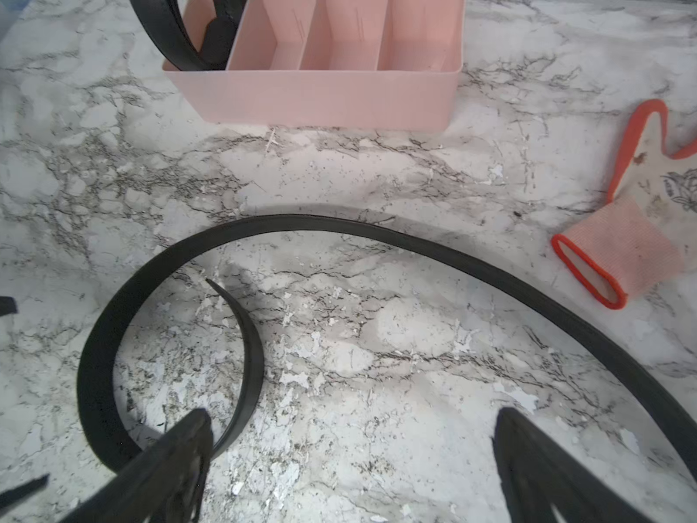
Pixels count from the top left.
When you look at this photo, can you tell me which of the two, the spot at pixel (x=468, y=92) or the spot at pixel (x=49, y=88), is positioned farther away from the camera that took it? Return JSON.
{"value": "spot at pixel (x=49, y=88)"}
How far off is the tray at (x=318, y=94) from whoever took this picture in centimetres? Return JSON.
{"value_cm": 28.3}
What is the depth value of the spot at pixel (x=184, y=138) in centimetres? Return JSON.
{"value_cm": 35.0}
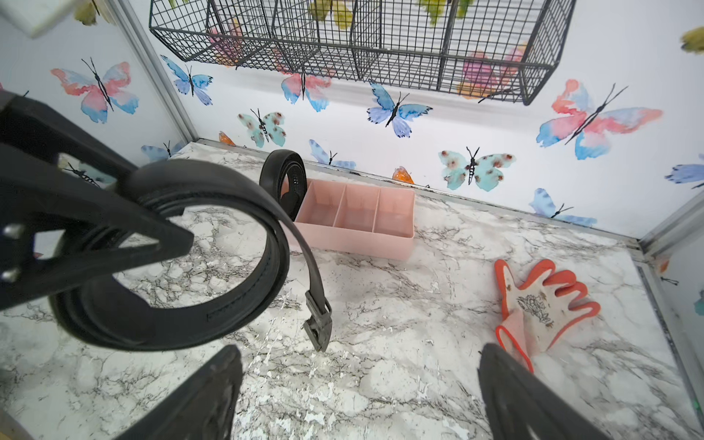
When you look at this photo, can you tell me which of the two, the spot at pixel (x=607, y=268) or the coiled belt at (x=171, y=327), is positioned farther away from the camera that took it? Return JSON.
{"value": "spot at pixel (x=607, y=268)"}
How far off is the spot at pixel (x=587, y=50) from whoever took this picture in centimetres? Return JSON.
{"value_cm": 36.2}
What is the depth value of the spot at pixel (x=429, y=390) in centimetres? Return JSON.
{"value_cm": 34.2}
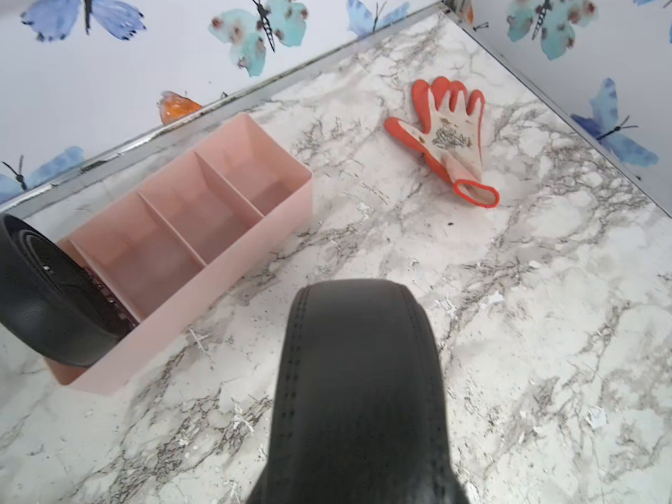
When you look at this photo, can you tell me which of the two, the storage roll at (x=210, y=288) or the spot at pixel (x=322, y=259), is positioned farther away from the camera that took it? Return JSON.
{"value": "spot at pixel (x=322, y=259)"}
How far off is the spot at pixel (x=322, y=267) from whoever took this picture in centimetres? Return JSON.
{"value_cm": 43.1}
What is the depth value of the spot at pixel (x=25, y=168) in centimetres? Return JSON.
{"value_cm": 44.0}
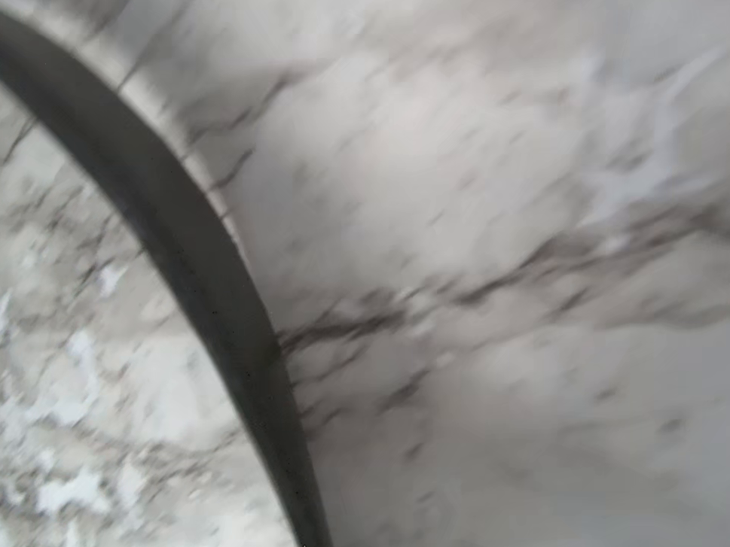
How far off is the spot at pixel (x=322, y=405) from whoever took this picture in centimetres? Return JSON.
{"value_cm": 10.4}
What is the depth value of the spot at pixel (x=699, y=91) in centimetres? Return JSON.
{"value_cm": 8.7}
